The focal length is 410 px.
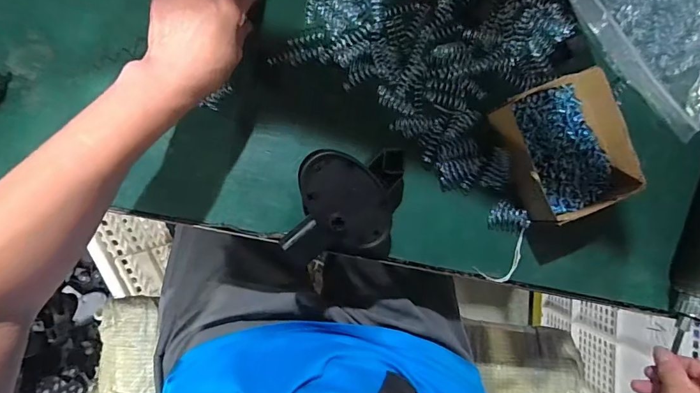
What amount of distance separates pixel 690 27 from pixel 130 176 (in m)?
0.567

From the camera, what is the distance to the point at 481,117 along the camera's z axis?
0.417 metres

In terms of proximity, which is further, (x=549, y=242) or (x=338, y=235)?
(x=549, y=242)

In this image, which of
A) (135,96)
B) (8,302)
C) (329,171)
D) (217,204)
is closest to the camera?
(8,302)

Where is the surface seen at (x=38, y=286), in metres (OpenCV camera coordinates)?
(-0.204, 0.059, 0.263)

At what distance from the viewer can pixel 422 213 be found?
42.2cm

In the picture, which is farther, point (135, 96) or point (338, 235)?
point (338, 235)

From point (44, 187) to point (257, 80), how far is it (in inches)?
8.65

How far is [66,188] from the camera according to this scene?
269 mm

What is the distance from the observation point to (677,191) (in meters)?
0.452

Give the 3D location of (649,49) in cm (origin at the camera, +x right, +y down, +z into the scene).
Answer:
(31.0, -15.2, 43.1)

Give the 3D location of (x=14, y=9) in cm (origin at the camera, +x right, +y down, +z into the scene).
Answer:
(-31.5, -17.6, 38.5)

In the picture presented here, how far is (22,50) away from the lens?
38.5 cm

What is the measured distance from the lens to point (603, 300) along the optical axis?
0.452m

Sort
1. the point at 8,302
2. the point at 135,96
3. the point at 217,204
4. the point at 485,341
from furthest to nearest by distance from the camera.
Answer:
the point at 485,341 → the point at 217,204 → the point at 135,96 → the point at 8,302

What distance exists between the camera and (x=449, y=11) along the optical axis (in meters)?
0.419

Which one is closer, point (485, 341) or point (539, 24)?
point (539, 24)

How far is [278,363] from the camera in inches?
15.33

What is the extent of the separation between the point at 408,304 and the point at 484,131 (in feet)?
0.669

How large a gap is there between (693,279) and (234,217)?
1.560 ft

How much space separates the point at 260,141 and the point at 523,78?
10.90 inches

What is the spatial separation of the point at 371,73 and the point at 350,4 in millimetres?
72

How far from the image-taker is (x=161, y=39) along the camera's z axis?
32.4cm
